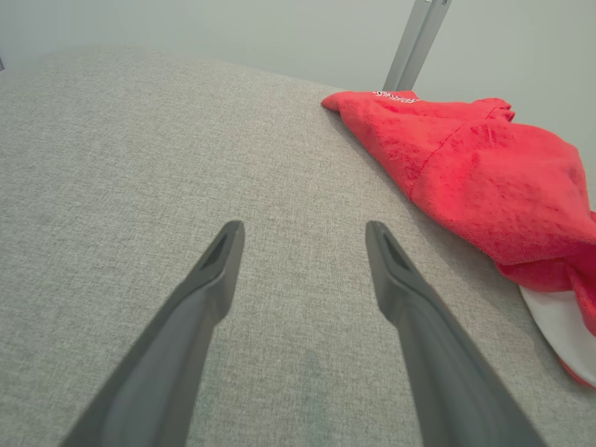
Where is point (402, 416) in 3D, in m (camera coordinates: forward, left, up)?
(0.146, -0.050, -0.092)

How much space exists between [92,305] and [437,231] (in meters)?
0.221

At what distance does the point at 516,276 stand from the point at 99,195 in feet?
0.892

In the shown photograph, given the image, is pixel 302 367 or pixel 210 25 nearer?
pixel 302 367

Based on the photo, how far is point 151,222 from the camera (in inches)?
7.26

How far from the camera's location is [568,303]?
170mm

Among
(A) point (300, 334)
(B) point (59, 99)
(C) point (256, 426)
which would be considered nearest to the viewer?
(C) point (256, 426)

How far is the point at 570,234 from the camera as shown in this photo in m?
0.155

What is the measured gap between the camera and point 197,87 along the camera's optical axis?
317 millimetres

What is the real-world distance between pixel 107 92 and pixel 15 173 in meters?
0.129

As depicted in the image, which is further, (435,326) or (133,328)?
(133,328)

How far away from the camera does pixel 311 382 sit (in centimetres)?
14.7

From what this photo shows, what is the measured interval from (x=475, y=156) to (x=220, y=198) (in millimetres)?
182

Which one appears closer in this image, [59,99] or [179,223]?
[179,223]

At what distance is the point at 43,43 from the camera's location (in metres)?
0.684

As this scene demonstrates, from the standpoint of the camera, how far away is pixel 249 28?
637 mm

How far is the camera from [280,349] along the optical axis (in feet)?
0.500

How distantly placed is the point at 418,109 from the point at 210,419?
0.279m

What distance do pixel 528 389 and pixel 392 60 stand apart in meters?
0.683

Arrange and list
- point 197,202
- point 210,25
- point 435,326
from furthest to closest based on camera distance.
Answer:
point 210,25 > point 197,202 > point 435,326

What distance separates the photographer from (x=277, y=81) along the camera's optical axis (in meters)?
0.380

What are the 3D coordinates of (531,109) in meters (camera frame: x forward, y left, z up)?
(0.712, -0.567, 0.276)

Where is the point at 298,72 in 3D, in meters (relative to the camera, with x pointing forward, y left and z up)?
(0.694, -0.002, 0.352)
